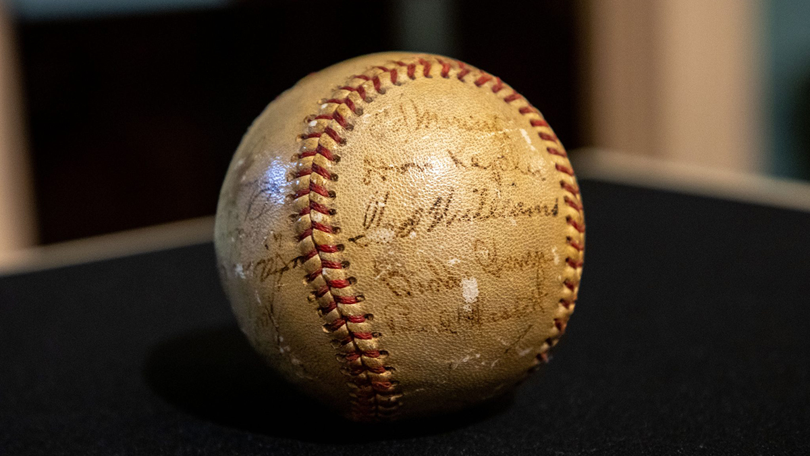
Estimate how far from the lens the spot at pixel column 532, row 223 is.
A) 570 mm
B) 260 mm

B

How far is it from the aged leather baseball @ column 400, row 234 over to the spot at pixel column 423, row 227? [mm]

5 mm

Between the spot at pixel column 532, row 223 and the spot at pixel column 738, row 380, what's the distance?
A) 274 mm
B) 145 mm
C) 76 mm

C

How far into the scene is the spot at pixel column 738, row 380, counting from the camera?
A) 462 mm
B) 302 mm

B

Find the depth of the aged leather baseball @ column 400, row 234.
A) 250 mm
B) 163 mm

A

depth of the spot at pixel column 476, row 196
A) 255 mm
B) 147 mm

A

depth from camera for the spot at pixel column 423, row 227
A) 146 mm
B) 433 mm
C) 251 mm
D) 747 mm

C

